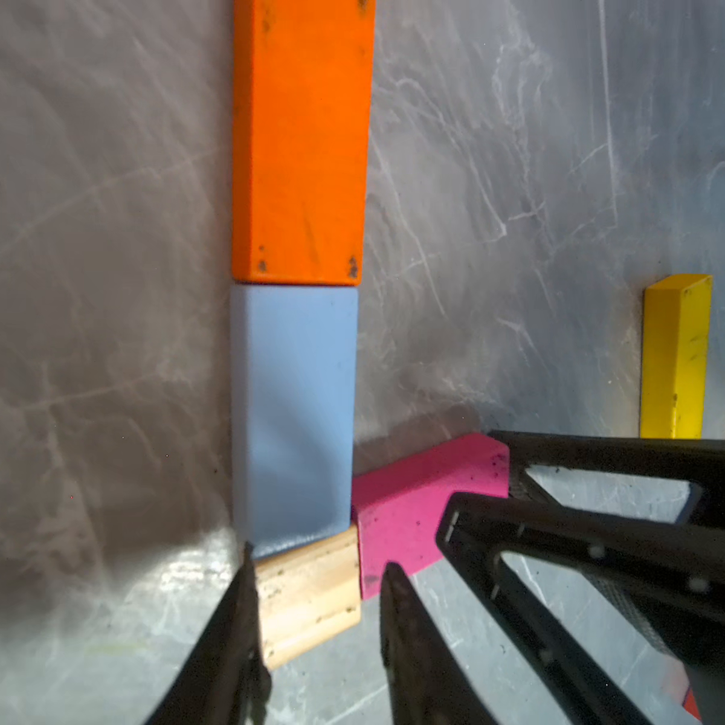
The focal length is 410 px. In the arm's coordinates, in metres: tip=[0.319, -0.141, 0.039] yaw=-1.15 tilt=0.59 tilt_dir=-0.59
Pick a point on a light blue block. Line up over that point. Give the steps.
Light blue block: at (293, 325)
Spot straight below the gripper: (303, 562)
Gap right in the picture: about -0.003 m
Gap up in the picture: about 0.057 m
Picture right, in the arm's axes = (cos(yaw), sin(yaw)) = (cos(-1.15), sin(-1.15)) = (0.408, -0.913)
Picture up, in the arm's axes = (-sin(yaw), cos(yaw)) = (0.913, 0.408)
Move = gap right * picture right + gap up * picture up = -0.003 * (0.408, -0.913) + 0.057 * (0.913, 0.408) = (0.051, 0.026) m
Target = tip + move = (0.319, -0.141) + (0.051, 0.026) = (0.370, -0.115) m
Length of the move = sqrt(0.051^2 + 0.026^2) = 0.057 m
Lined up to begin with (within 0.02 m)? 0.057 >= 0.02, so no
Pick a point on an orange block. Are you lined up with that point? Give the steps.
Orange block: at (301, 41)
Spot straight below the gripper: (303, 562)
Gap right in the picture: about 0.000 m
Gap up in the picture: about 0.112 m
Picture right, in the arm's axes = (cos(yaw), sin(yaw)) = (cos(-1.15), sin(-1.15)) = (0.408, -0.913)
Picture up, in the arm's axes = (-sin(yaw), cos(yaw)) = (0.913, 0.408)
Move = gap right * picture right + gap up * picture up = 0.000 * (0.408, -0.913) + 0.112 * (0.913, 0.408) = (0.102, 0.046) m
Target = tip + move = (0.319, -0.141) + (0.102, 0.046) = (0.421, -0.095) m
Length of the move = sqrt(0.102^2 + 0.046^2) = 0.112 m
Lined up (within 0.02 m)? 0.112 >= 0.02, so no
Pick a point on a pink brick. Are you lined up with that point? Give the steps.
Pink brick: at (402, 494)
Spot straight below the gripper: (303, 562)
Gap right in the picture: about 0.031 m
Gap up in the picture: about 0.010 m
Picture right, in the arm's axes = (cos(yaw), sin(yaw)) = (cos(-1.15), sin(-1.15)) = (0.408, -0.913)
Picture up, in the arm's axes = (-sin(yaw), cos(yaw)) = (0.913, 0.408)
Move = gap right * picture right + gap up * picture up = 0.031 * (0.408, -0.913) + 0.010 * (0.913, 0.408) = (0.022, -0.024) m
Target = tip + move = (0.319, -0.141) + (0.022, -0.024) = (0.341, -0.165) m
Length of the move = sqrt(0.022^2 + (-0.024)^2) = 0.033 m
Lined up (within 0.02 m)? 0.033 >= 0.02, so no
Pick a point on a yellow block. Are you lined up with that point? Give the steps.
Yellow block: at (675, 328)
Spot straight below the gripper: (303, 562)
Gap right in the picture: about 0.185 m
Gap up in the picture: about 0.046 m
Picture right, in the arm's axes = (cos(yaw), sin(yaw)) = (cos(-1.15), sin(-1.15)) = (0.408, -0.913)
Picture up, in the arm's axes = (-sin(yaw), cos(yaw)) = (0.913, 0.408)
Move = gap right * picture right + gap up * picture up = 0.185 * (0.408, -0.913) + 0.046 * (0.913, 0.408) = (0.117, -0.150) m
Target = tip + move = (0.319, -0.141) + (0.117, -0.150) = (0.436, -0.291) m
Length of the move = sqrt(0.117^2 + (-0.150)^2) = 0.190 m
Lined up (within 0.02 m)? 0.190 >= 0.02, so no
